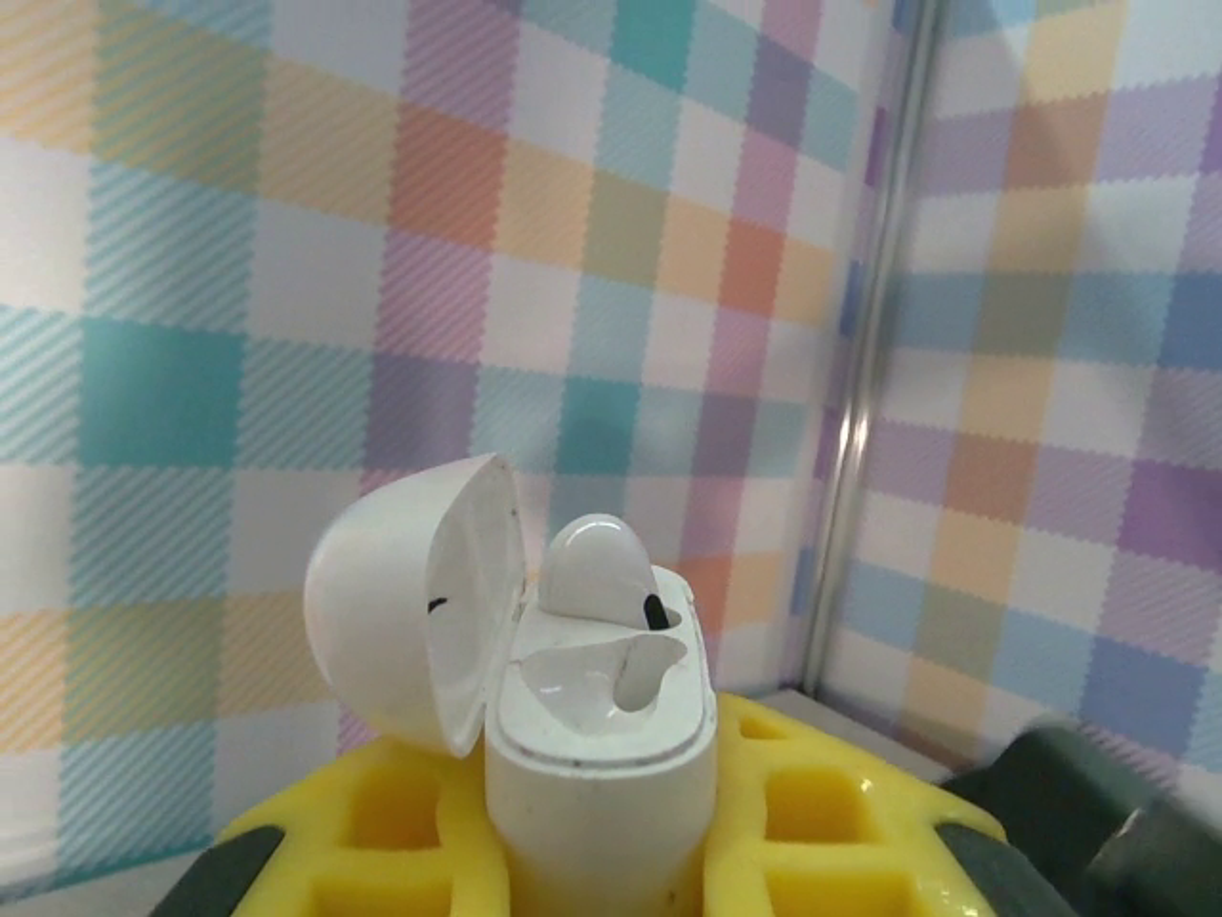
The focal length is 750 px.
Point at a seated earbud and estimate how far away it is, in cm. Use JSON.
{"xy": [596, 574], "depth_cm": 8.1}
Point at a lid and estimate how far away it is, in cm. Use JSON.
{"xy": [417, 572], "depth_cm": 6.0}
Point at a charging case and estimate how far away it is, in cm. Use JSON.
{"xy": [434, 640], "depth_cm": 6.0}
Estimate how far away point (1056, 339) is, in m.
0.765
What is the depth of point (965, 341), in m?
0.837
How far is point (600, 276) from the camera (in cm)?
65.9
